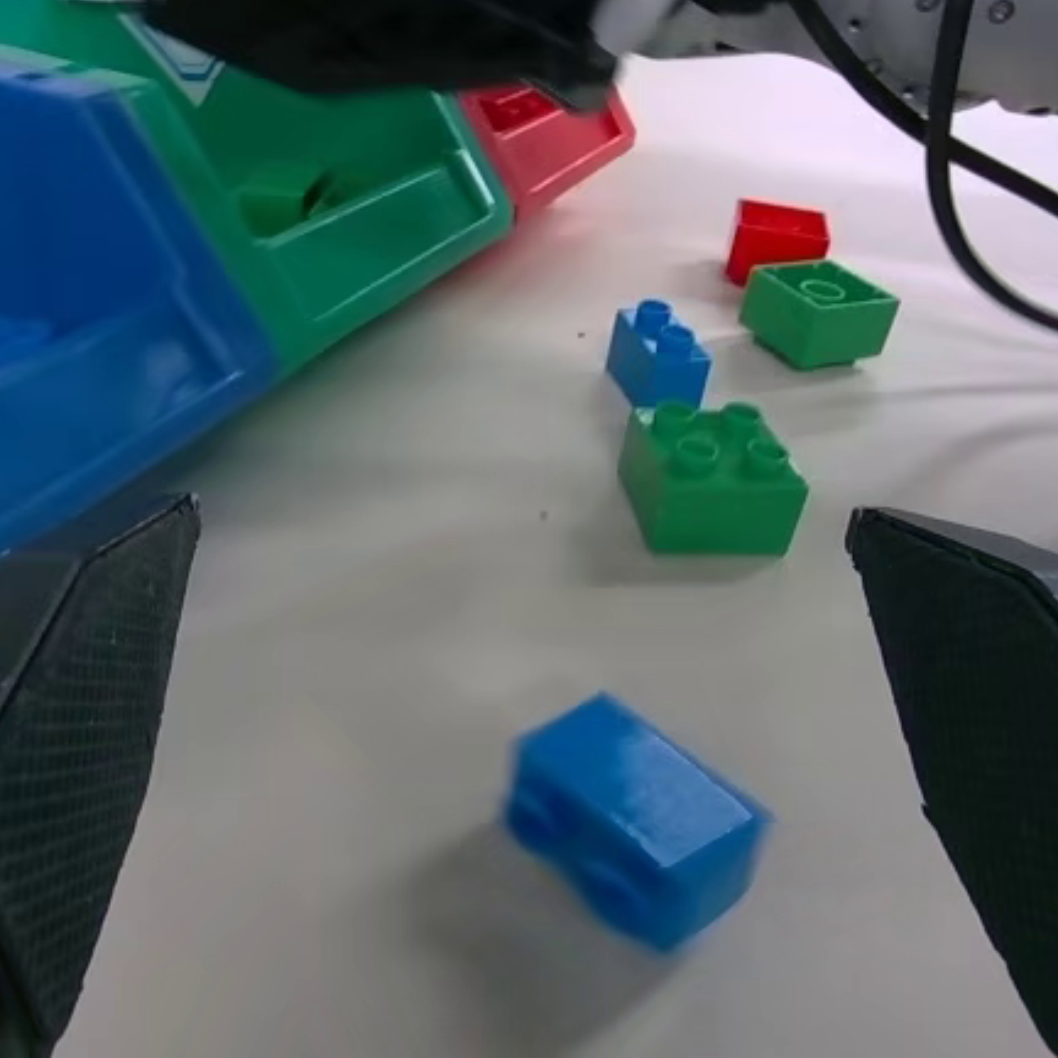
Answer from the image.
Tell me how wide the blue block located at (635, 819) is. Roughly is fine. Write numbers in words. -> twenty-six millimetres
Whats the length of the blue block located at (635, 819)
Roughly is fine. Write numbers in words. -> thirty-eight millimetres
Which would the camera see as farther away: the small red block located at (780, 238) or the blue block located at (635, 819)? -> the small red block
